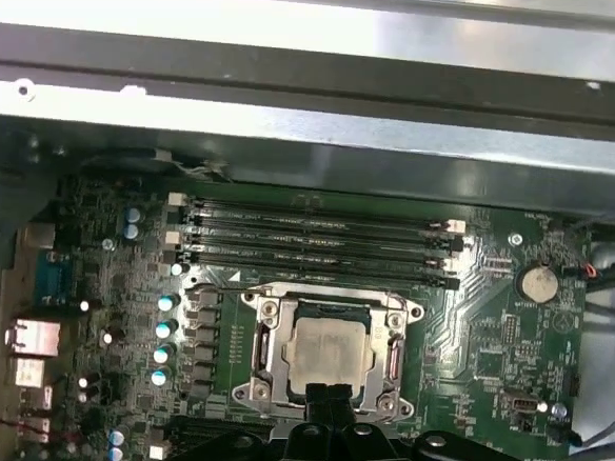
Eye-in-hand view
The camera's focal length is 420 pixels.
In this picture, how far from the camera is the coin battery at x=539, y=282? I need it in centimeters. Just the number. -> 23.0
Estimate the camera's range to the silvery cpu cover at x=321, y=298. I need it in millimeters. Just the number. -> 232
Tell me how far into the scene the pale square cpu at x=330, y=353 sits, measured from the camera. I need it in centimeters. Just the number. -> 22.6
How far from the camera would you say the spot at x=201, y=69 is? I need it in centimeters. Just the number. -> 8.5
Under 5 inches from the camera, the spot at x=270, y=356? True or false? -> False
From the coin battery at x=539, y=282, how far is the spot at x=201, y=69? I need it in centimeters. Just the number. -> 21.7
